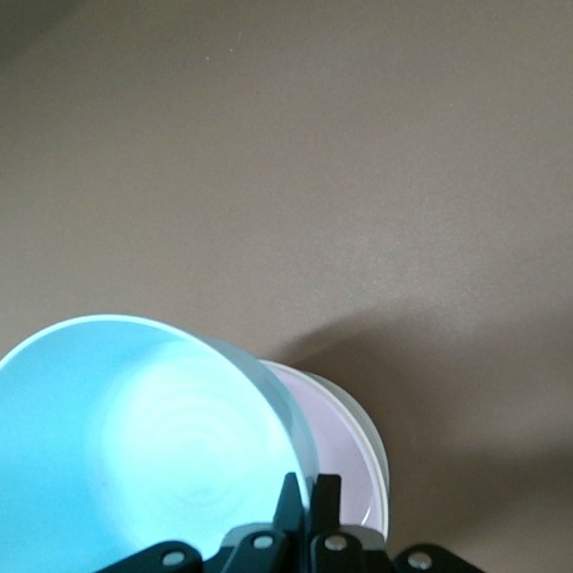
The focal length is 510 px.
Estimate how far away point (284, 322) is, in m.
0.263
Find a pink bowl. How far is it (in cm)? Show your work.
Pixel: (343, 442)
Edge pixels: (308, 374), (388, 531)
Size in pixels = √((388 − 308)² + (531 − 374)²) = 176 px
Actual size ≈ 7.7 cm
Depth = focal length × actual size / size in pixels = 510 × 7.7 / 176 = 22.3 cm
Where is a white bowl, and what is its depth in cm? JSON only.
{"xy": [372, 456], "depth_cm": 21.7}
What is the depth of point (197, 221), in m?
0.279
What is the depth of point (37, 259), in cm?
31.7
